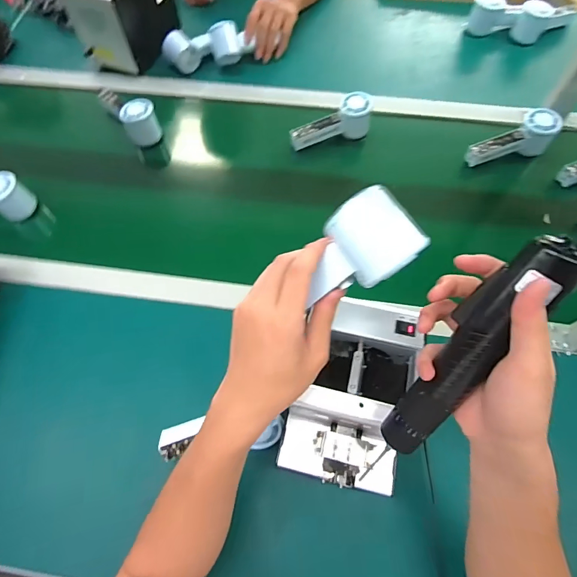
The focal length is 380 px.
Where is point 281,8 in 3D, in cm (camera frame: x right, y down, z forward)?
(-1.4, -56.8, 77.1)

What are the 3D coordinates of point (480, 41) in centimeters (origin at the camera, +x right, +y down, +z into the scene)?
(42.2, -54.3, 83.7)

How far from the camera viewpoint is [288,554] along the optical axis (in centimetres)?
47.7

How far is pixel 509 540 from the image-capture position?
1.034 feet

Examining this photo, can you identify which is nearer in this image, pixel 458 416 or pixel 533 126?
pixel 458 416

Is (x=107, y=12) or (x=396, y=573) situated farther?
(x=107, y=12)

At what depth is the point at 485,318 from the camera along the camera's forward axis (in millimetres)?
267

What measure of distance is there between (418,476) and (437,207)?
25.26 inches

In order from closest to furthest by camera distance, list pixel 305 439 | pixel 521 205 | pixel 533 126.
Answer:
pixel 305 439 < pixel 533 126 < pixel 521 205

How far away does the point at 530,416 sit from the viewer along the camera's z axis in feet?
0.816

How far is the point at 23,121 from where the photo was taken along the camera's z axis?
1.151 meters

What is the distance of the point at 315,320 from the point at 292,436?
0.174 meters

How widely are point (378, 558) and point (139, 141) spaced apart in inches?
29.37

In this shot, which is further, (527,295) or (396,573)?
(396,573)

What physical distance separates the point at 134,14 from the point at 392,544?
96.3cm

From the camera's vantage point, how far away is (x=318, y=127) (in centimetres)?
68.0

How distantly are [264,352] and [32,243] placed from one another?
2.011 ft

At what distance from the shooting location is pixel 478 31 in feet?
2.709

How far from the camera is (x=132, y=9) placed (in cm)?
71.5

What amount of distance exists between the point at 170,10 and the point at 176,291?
64.3 centimetres

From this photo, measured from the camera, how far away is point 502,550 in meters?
0.322

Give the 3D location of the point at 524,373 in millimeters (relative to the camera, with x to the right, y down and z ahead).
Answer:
(148, 53, 240)

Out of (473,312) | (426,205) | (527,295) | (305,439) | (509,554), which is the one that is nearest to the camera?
(527,295)
